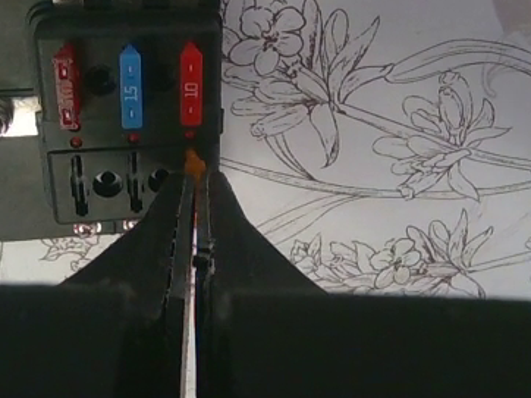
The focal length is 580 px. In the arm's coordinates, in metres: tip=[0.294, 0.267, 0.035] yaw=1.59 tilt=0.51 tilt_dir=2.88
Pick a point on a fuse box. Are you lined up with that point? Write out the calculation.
Fuse box: at (96, 115)
Spot straight below the gripper: (174, 165)
Error right in the picture ≈ -0.021 m
Error up in the picture ≈ 0.016 m
Picture right, in the arm's axes = (cos(yaw), sin(yaw)) = (cos(1.59), sin(1.59)) = (-0.019, 1.000)
Picture up, in the arm's axes = (-sin(yaw), cos(yaw)) = (-1.000, -0.019)
Move = error right × picture right + error up × picture up = -0.021 × (-0.019, 1.000) + 0.016 × (-1.000, -0.019) = (-0.016, -0.021) m
Goal = tip + move = (0.294, 0.267) + (-0.016, -0.021) = (0.278, 0.246) m
Distance to move = √((-0.016)² + (-0.021)²) = 0.026 m
Lined up (within 0.02 m)? 0.026 ≥ 0.02, so no
